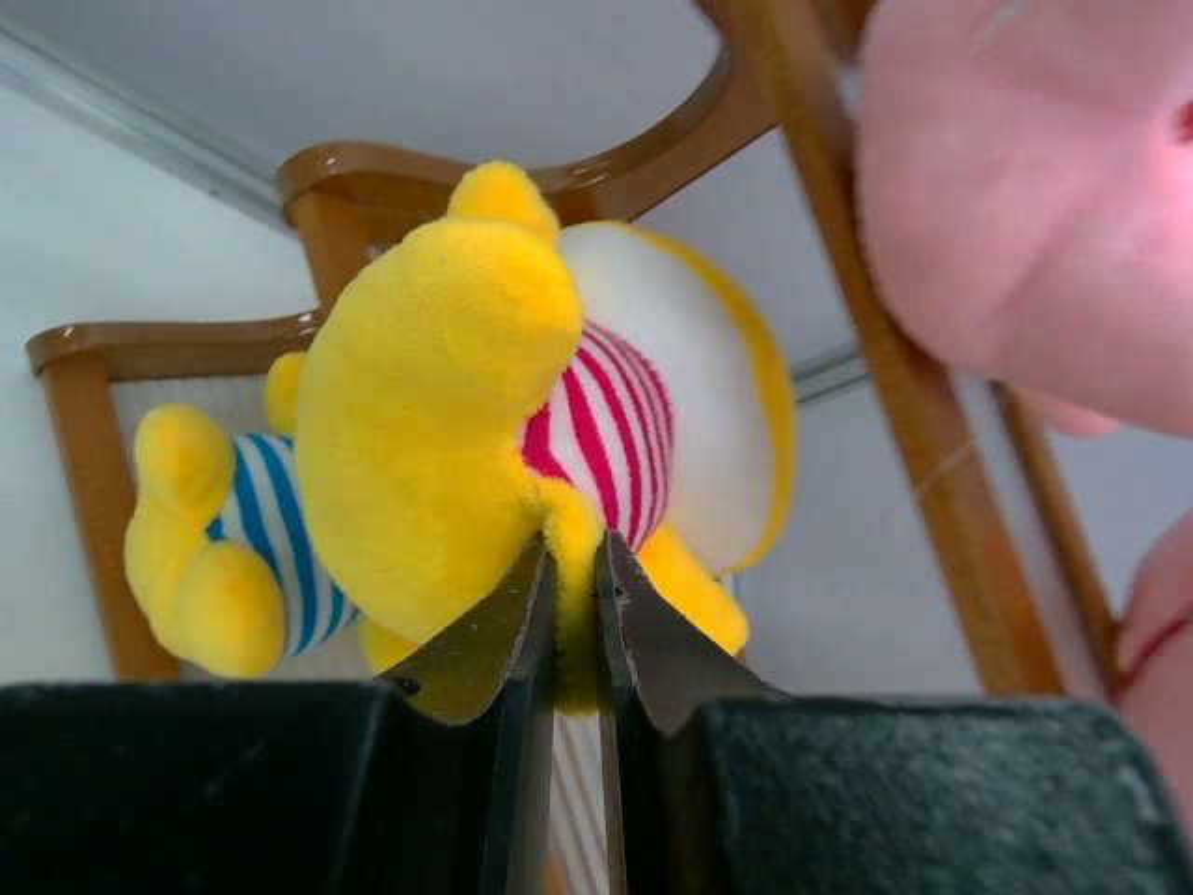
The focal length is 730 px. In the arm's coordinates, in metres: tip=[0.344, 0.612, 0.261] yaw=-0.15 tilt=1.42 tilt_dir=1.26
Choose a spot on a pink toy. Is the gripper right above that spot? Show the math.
Pink toy: at (1026, 125)
Going straight down, the gripper lands at: (272, 648)
Offset right in the image ≈ 0.006 m
Offset up in the image ≈ 0.053 m
Image right, in the arm's axes = (cos(yaw), sin(yaw)) = (cos(-0.15), sin(-0.15)) = (0.989, -0.149)
Image up, in the arm's axes = (-sin(yaw), cos(yaw)) = (0.149, 0.989)
Move = offset right · image right + offset up · image up = 0.006 · (0.989, -0.149) + 0.053 · (0.149, 0.989) = (0.014, 0.052) m
New position = tip + move = (0.344, 0.612) + (0.014, 0.052) = (0.358, 0.664) m
Distance to move = √(0.014² + 0.052²) = 0.054 m
Lined up (within 0.02 m)? 0.054 ≥ 0.02, so no
